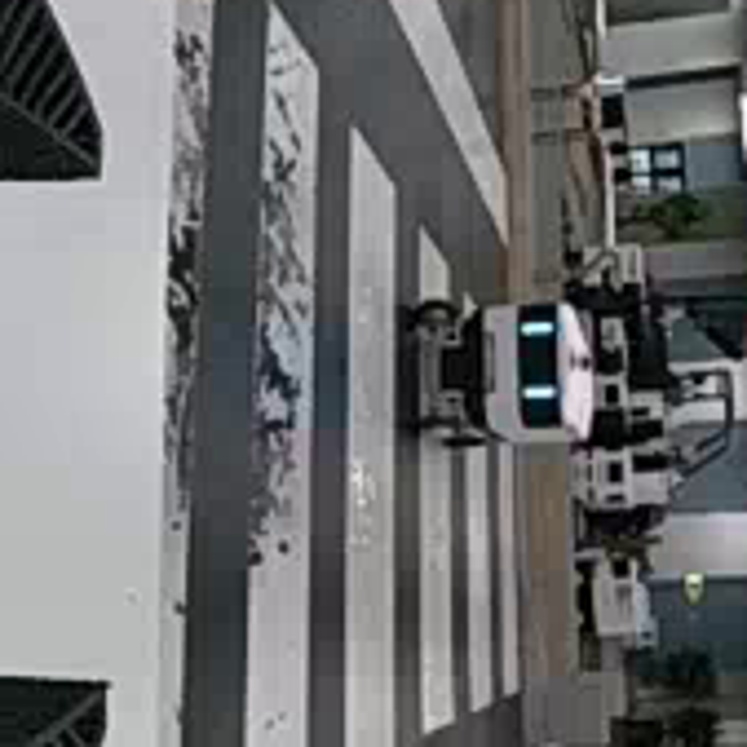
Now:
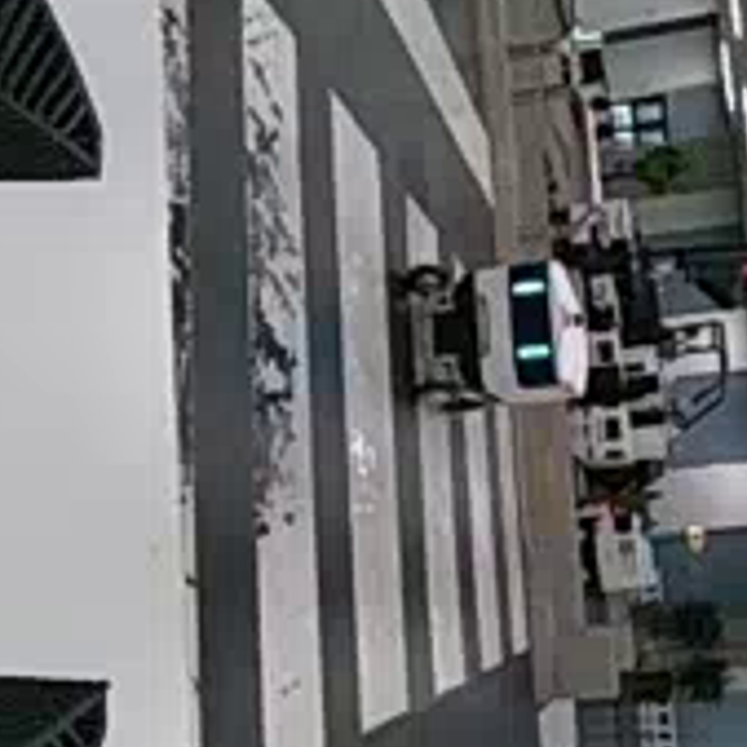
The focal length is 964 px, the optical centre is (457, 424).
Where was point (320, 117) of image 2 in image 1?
[340, 153]
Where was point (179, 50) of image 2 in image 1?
[200, 77]
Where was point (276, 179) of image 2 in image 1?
[290, 207]
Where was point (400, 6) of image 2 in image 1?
[425, 45]
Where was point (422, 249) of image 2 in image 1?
[433, 285]
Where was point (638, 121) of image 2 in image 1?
[656, 167]
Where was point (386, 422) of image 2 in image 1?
[387, 455]
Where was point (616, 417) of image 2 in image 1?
[619, 461]
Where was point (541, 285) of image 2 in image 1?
[550, 325]
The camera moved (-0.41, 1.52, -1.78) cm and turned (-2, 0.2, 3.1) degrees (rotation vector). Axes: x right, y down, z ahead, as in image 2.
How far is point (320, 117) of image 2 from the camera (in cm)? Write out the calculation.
Match in image 1: (340, 153)
Lens distortion: small
With the camera's turn undone = (340, 153) rotated by (2, -0.2, -3.1) degrees = (320, 123)
Parallax in y = 123 - 117 = 6 px, too small to triangulate
Depth by eye ≈ 330.8 cm
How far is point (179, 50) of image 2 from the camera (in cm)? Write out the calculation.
Match in image 1: (200, 77)
Lens distortion: small
With the camera's turn undone = (200, 77) rotated by (2, -0.2, -3.1) degrees = (173, 53)
Parallax in x = 173 - 179 = -6 px, too small to triangulate
Depth by eye ≈ 234.3 cm
